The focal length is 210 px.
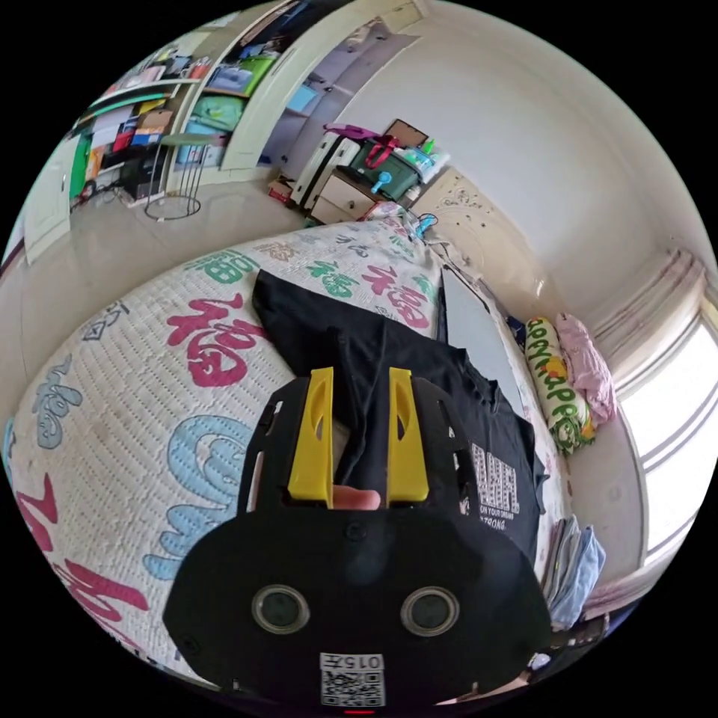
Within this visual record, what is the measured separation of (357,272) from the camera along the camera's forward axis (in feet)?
1.60

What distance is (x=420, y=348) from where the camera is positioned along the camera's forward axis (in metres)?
0.43

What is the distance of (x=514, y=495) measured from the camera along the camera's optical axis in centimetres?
36.0

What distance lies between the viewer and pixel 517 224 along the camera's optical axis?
131.0 centimetres

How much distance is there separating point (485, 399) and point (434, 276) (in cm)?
61.7

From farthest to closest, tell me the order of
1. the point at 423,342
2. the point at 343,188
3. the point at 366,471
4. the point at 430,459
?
the point at 343,188, the point at 423,342, the point at 366,471, the point at 430,459

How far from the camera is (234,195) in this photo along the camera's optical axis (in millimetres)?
1245

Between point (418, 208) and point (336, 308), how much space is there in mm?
1782

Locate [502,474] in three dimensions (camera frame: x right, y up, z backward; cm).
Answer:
(31.3, -24.3, -36.9)

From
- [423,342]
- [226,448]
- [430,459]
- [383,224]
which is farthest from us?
[383,224]

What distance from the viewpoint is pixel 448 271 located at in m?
1.15

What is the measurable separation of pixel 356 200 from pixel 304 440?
167.7 centimetres

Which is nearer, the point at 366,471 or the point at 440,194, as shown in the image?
the point at 366,471

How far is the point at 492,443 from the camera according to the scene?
402 millimetres

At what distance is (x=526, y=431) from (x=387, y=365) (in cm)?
55.8

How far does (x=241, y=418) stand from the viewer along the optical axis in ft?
0.62

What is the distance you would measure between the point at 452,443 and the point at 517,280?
7.299ft

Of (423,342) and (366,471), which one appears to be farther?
(423,342)

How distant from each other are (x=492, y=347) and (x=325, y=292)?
29.35 inches

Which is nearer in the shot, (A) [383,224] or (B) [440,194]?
(A) [383,224]

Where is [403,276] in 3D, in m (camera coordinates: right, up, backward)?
(0.137, 0.297, -0.655)

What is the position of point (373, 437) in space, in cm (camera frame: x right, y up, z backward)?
(1.4, -9.1, -25.4)

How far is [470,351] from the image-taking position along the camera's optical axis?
590 millimetres
